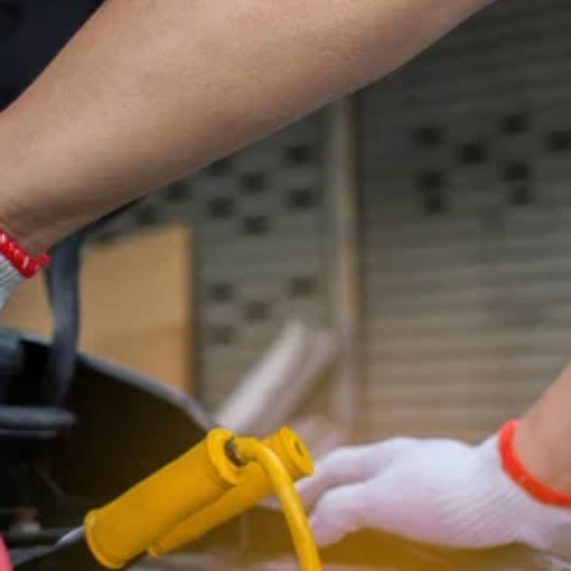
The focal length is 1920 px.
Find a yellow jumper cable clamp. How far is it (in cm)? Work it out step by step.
Pixel: (188, 520)
Edges: (15, 569), (305, 513)
Apparent span = √((305 - 15)² + (569 - 513)²) = 295 px
True span ≈ 14.2 cm
Depth = focal length × true span / apparent span = 1920 × 14.2 / 295 = 92.4 cm
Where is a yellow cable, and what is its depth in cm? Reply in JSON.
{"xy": [307, 567], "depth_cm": 96.1}
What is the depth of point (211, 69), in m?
0.786
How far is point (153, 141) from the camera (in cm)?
80.1
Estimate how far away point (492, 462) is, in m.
1.180
